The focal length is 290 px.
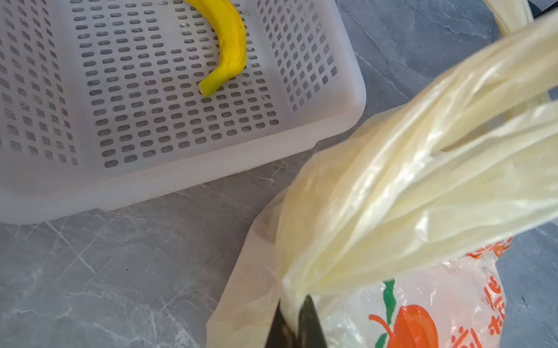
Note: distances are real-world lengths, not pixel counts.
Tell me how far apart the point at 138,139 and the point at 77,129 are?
4.9cm

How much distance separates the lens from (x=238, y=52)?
29.4cm

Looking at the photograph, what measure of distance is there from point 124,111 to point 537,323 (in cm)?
52.9

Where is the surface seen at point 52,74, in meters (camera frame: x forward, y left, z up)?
(0.261, 0.196, 0.082)

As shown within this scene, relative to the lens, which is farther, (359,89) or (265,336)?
(359,89)

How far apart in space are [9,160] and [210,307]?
179 mm

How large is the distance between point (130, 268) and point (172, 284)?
0.123ft

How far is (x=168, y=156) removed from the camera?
287mm

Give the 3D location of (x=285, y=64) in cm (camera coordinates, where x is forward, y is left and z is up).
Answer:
(30.1, -0.8, 11.0)

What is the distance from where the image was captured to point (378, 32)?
392 mm

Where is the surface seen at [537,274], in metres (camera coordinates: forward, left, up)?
(0.374, -0.342, -0.124)

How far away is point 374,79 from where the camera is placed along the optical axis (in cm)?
37.4

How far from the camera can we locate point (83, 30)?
289mm

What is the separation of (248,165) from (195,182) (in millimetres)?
36

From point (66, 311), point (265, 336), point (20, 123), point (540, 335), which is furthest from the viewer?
point (540, 335)

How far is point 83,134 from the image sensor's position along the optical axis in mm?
271

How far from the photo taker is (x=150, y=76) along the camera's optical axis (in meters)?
0.296

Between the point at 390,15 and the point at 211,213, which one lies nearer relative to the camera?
the point at 211,213

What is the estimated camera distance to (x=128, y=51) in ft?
0.970

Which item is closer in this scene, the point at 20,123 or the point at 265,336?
the point at 265,336

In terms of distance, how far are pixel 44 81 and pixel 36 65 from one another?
0.039 ft

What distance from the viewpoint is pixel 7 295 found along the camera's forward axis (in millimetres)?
244

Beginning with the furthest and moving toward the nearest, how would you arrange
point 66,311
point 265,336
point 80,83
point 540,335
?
point 540,335 → point 80,83 → point 66,311 → point 265,336
